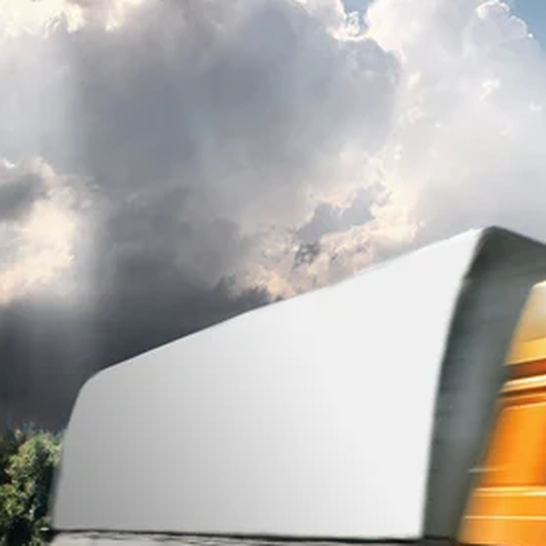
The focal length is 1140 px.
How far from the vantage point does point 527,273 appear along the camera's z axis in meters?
8.56

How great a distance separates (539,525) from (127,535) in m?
9.83

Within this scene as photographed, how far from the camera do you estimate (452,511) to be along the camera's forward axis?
8.05 metres

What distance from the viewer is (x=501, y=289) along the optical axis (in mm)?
8446

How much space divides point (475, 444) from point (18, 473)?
60.6m

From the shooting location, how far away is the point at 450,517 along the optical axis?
8040mm

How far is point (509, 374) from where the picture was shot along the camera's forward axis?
318 inches

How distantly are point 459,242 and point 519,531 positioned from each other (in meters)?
2.42

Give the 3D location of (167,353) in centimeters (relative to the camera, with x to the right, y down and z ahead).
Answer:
(-143, 110, 1585)

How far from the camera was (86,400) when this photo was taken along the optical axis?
2055 cm

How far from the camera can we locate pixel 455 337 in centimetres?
827

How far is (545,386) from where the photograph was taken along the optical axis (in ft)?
24.6

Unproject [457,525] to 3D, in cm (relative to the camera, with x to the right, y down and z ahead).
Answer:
(131, 179, 800)

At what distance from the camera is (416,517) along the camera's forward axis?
26.5 ft

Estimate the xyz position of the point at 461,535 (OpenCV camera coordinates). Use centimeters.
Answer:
(133, 185, 791)
